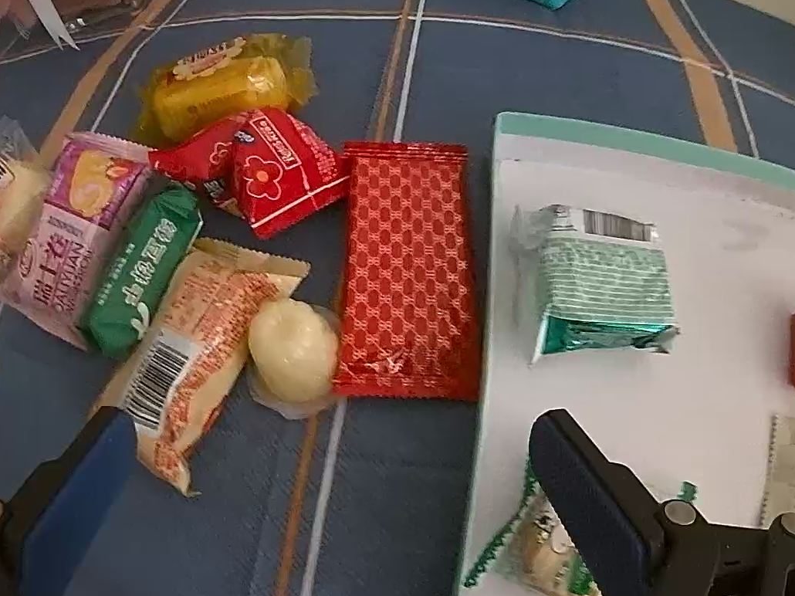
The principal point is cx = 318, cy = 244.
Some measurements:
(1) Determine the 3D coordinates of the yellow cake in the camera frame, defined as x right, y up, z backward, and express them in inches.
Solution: -2.1, 3.5, -8.8
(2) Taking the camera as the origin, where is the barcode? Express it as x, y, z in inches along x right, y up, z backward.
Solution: -2.4, -1.6, -6.3
